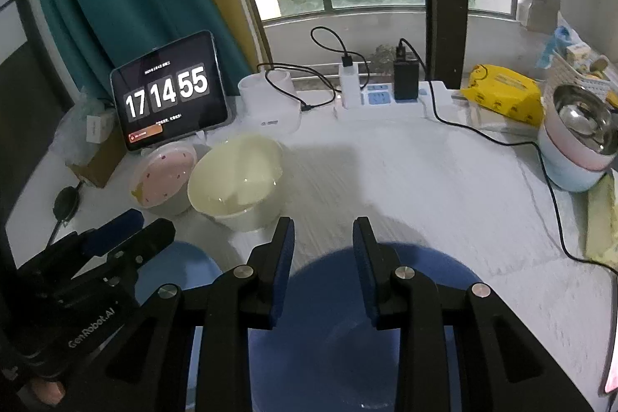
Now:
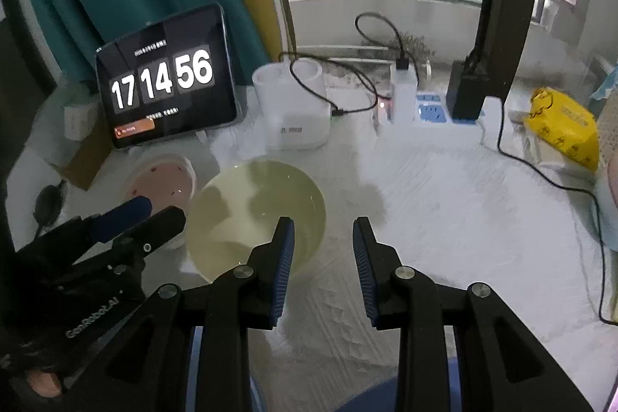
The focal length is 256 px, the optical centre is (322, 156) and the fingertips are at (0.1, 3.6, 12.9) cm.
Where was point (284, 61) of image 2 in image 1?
[261, 71]
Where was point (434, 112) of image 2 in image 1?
[381, 97]
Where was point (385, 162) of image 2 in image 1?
[343, 139]
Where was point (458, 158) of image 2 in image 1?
[403, 129]
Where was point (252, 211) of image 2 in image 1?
[239, 179]
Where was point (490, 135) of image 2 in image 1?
[429, 108]
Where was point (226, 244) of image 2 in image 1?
[220, 203]
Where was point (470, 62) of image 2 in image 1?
[399, 51]
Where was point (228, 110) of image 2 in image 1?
[221, 112]
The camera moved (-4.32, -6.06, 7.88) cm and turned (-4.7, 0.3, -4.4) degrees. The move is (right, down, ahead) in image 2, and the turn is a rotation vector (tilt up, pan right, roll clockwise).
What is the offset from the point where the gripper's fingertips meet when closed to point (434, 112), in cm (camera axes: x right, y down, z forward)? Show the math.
Same point in image 1: (381, 97)
Lens distortion: too large to triangulate
Depth by eye ~ 29.7 cm
Right of the camera ~ 14.1 cm
Down from the camera ~ -5.5 cm
From the fingertips = (right, down, depth) - fingertips = (14.1, -5.5, 29.7) - (0.1, 3.6, 12.9) = (14.0, -9.1, 16.8) cm
Would closing now pinch that exact spot? no
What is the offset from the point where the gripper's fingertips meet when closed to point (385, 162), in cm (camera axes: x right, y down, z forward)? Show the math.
Same point in image 1: (343, 139)
Lens distortion: small
With the camera's turn undone = (343, 139) rotated by (4.7, -0.3, 4.4) degrees = (344, 119)
Shift in y = 119 - 162 = -43 px
Pixels from centre = 119 - 156 = -37 px
Depth = (focal length * move down - pixels from centre * move ahead) / shift = (256 * (-6.06) - (-37) * 7.88) / (-43) = (-1551.36 - (-291.56)) / (-43) = -1259.8 / (-43) = 29.3 cm
Right of the camera ~ 7.4 cm
Down from the camera ~ 0.8 cm
From the fingertips = (right, down, depth) - fingertips = (7.4, 0.8, 29.3) - (0.1, 3.6, 12.9) = (7.3, -2.8, 16.4) cm
Would closing now pinch that exact spot? no
